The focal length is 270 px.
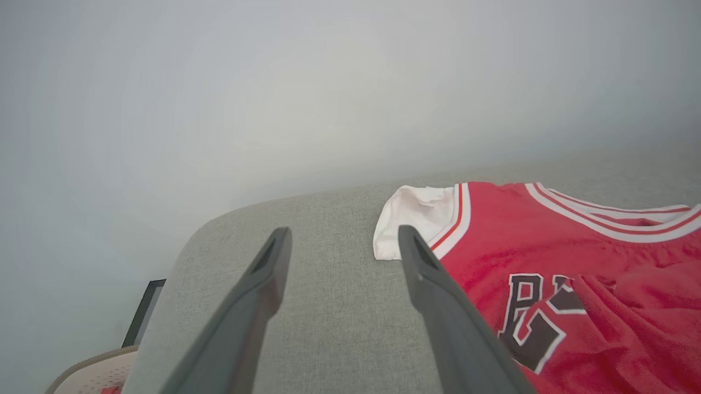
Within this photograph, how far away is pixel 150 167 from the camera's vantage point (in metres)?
0.47

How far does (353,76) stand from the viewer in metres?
0.38

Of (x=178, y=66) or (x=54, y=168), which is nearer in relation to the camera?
(x=178, y=66)

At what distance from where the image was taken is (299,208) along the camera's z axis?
39.2 centimetres

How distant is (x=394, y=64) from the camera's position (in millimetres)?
368

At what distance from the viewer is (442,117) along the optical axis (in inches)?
16.61

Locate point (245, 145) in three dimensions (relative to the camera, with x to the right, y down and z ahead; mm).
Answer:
(-169, -71, 439)

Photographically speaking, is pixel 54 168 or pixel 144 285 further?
pixel 144 285

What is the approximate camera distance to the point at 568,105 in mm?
419

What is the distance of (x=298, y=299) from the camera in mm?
285

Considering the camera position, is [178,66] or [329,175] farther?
[329,175]

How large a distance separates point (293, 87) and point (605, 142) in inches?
21.51

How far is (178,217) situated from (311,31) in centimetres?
46.4

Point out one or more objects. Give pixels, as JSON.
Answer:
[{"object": "garment", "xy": [547, 241]}]

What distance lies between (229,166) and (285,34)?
24.0cm

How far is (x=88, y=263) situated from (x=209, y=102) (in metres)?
0.44

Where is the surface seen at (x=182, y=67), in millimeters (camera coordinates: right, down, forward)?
(-221, -163, 351)

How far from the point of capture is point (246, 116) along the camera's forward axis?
1.328ft
